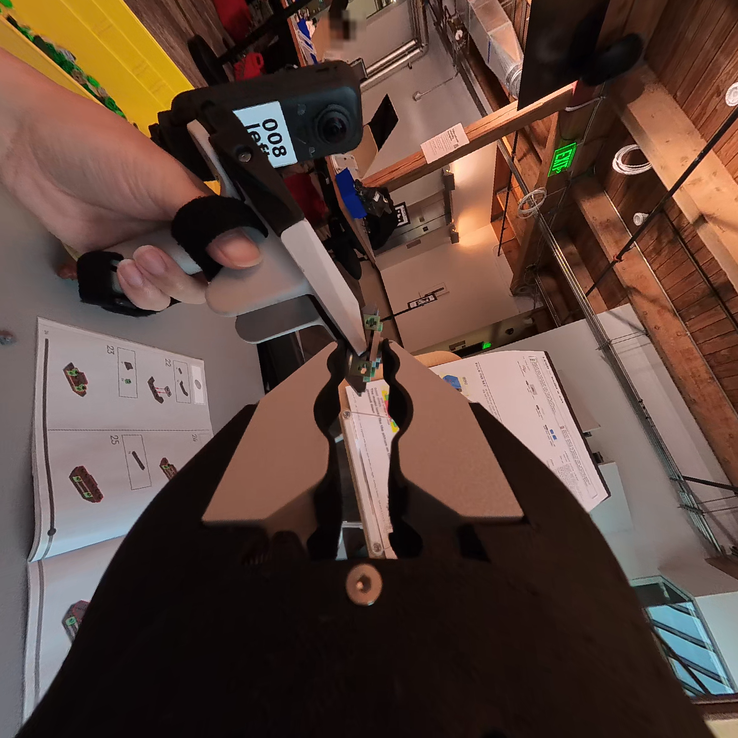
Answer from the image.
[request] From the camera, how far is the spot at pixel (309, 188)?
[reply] 3.140 m
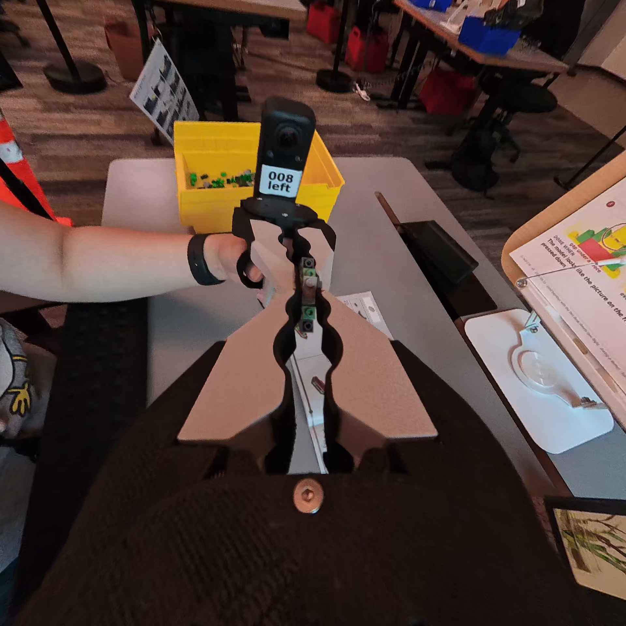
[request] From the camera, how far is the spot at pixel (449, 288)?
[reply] 0.521 m
